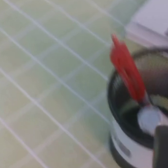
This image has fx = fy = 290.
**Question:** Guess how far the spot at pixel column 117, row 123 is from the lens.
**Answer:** 0.219 meters

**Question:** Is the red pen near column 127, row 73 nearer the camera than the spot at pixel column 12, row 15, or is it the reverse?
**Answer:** the red pen near column 127, row 73

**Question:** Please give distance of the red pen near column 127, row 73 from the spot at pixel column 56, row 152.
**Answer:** 0.125 meters

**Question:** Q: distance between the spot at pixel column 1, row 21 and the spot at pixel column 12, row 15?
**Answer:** 0.017 meters

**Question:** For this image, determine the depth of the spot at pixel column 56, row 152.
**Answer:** 0.298 meters

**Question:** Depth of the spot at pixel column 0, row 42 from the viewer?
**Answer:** 0.385 meters

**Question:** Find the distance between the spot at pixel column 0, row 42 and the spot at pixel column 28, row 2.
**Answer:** 0.079 meters

